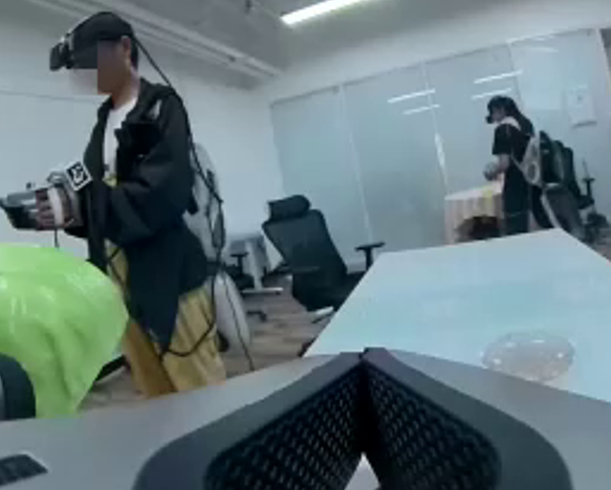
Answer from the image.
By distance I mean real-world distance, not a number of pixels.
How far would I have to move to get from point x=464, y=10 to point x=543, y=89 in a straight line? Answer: Approximately 127.0 centimeters.
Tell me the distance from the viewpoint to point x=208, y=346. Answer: Approximately 114.9 centimeters.
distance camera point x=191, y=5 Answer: Approximately 311.9 centimeters.
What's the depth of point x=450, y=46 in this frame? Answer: Approximately 335.0 centimeters.
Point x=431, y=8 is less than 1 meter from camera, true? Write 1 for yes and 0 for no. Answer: 0
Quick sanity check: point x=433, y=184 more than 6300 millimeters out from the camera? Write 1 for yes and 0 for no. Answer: 0
